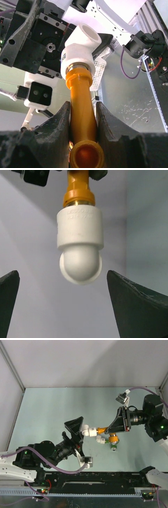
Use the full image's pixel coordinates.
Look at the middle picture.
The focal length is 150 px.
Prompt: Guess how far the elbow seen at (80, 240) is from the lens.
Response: ~10.3 centimeters

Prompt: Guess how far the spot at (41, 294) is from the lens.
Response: ~74.1 centimeters

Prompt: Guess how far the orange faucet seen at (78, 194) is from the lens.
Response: ~11.9 centimeters

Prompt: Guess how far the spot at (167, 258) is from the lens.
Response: ~57.4 centimeters

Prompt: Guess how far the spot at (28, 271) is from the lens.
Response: ~72.1 centimeters

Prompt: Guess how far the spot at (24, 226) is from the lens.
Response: ~71.5 centimeters

